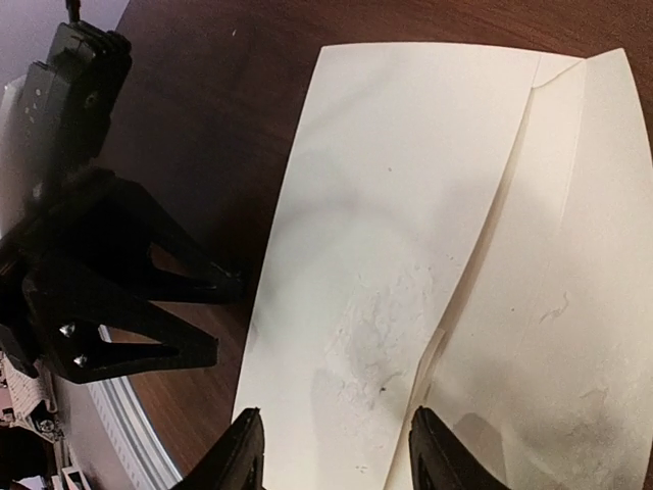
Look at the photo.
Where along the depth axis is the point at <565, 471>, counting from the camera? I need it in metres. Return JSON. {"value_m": 0.078}
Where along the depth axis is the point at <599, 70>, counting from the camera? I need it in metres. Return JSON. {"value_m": 0.078}
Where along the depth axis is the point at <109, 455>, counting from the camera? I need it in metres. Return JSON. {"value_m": 0.304}
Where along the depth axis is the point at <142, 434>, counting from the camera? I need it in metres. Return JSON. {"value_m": 0.242}
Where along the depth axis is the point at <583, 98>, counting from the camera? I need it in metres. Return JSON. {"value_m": 0.082}
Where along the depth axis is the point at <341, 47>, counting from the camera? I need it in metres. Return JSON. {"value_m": 0.137}
